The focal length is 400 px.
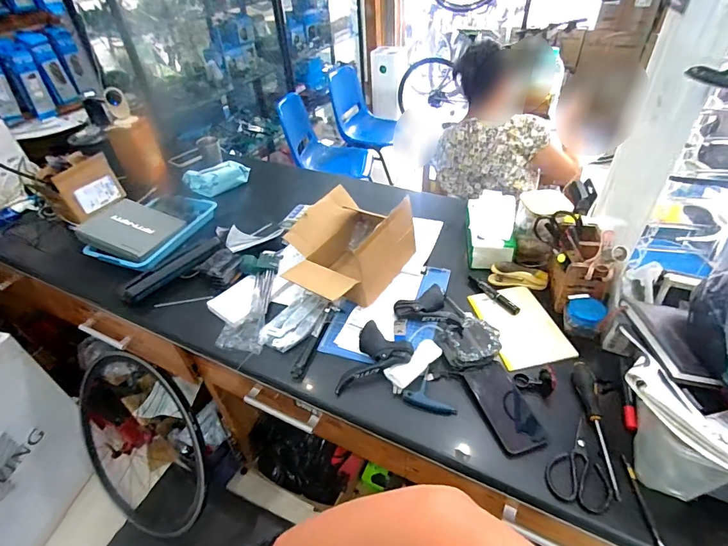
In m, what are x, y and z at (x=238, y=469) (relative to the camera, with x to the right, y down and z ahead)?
(-0.456, 0.715, 1.463)

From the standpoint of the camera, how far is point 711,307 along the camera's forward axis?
0.576 m

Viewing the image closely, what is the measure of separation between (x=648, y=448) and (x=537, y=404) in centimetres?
16.3

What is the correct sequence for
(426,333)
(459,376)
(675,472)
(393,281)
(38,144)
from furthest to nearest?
(38,144) > (393,281) > (426,333) > (459,376) > (675,472)

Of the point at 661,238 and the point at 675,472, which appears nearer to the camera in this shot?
the point at 675,472

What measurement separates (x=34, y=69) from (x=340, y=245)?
1591 millimetres

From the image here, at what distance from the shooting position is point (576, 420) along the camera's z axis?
26.72 inches

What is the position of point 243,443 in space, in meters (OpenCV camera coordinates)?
(-0.415, 0.587, 1.387)

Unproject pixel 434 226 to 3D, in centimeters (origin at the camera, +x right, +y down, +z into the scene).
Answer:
(20.3, -13.5, 116.5)

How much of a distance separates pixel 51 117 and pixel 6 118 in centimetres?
16.0

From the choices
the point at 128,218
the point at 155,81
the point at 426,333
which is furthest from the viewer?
the point at 155,81

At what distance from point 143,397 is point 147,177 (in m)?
0.824

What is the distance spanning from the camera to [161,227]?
47.81 inches

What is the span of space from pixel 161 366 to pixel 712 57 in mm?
1381

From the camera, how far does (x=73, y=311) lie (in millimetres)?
1136

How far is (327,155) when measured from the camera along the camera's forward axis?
283.8 centimetres

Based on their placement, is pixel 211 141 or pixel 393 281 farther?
pixel 211 141

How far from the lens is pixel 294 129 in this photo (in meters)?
2.605

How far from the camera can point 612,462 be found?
628 mm

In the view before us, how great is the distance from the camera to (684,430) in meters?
0.500

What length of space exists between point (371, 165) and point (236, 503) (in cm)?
216.8

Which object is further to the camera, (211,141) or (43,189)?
(211,141)

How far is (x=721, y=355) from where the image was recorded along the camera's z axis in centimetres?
53.9
